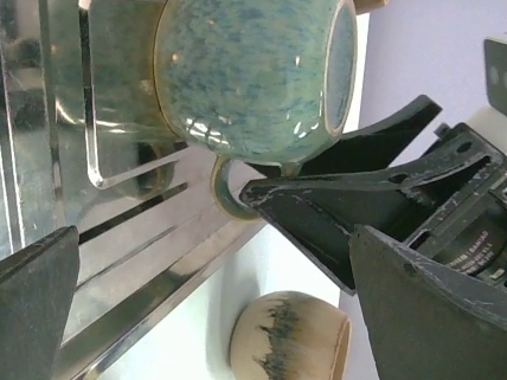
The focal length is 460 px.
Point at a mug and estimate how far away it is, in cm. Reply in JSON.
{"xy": [256, 40], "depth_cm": 20.3}
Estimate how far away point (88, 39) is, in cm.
19.6
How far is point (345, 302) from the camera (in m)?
0.912
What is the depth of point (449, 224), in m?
0.219
